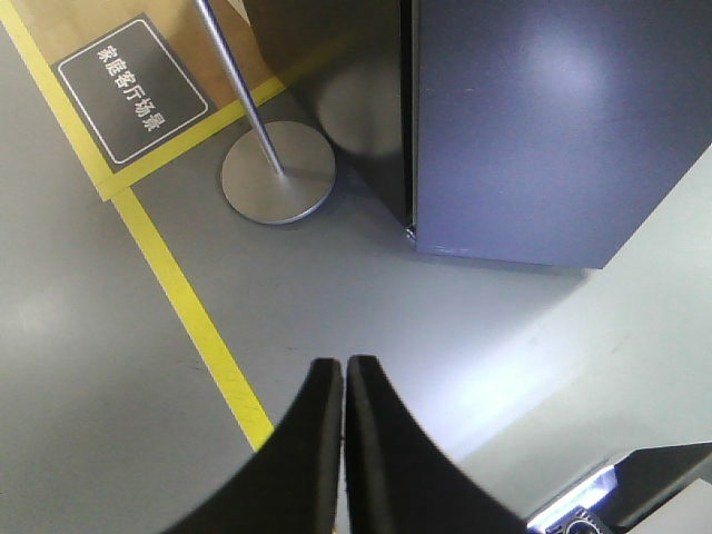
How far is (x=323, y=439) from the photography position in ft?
0.253

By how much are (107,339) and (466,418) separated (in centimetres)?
77.4

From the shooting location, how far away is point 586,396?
1020mm

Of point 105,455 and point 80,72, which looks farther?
point 80,72

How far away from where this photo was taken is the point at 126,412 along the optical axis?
1.135 meters

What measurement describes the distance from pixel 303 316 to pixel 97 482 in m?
0.516

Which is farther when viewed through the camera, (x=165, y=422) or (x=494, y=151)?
(x=165, y=422)

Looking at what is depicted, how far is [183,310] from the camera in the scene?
1196 millimetres

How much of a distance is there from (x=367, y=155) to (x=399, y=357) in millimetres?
407

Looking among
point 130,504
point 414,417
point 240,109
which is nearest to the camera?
point 414,417

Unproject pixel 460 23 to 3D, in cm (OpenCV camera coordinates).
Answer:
(12.4, -23.6, 57.4)

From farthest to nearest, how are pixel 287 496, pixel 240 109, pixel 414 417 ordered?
1. pixel 240 109
2. pixel 414 417
3. pixel 287 496

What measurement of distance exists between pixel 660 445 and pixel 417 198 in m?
0.618

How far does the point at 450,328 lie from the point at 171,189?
724 mm

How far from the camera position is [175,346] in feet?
3.838

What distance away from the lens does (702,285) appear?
106.3cm

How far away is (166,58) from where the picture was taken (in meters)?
1.455

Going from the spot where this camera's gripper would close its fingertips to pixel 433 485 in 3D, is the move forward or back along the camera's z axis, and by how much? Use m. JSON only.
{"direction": "back", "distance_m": 0.054}

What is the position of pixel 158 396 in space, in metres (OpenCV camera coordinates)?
(-0.379, 0.307, 1.137)

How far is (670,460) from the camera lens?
0.863 meters

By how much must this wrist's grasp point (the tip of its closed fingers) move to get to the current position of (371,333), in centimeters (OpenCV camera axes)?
(6.0, 14.4, 99.7)

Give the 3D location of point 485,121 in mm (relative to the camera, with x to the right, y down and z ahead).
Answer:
(190, -167, 720)

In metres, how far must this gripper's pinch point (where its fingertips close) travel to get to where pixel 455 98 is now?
0.619

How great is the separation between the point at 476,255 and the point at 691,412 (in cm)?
46.9

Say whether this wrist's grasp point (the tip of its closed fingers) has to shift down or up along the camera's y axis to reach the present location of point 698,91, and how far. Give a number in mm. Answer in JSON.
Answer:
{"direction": "up", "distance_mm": 201}

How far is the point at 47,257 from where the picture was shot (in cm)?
129.4

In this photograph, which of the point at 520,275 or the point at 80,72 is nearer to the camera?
the point at 520,275
